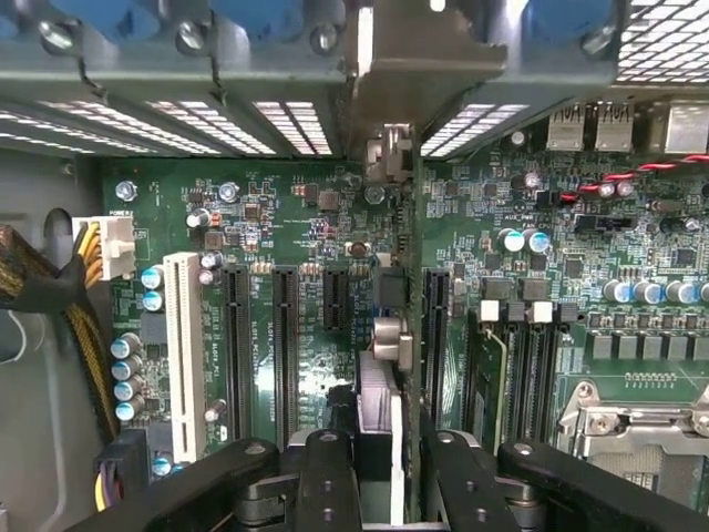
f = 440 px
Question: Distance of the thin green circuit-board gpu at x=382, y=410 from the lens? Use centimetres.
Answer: 12.3 cm

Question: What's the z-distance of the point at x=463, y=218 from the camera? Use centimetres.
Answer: 17.8 cm

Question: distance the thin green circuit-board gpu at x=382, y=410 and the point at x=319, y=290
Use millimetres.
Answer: 71 mm

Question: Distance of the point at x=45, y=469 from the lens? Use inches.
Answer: 6.2 in

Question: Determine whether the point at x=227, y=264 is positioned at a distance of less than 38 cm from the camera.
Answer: yes

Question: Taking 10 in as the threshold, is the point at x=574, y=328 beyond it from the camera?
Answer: no

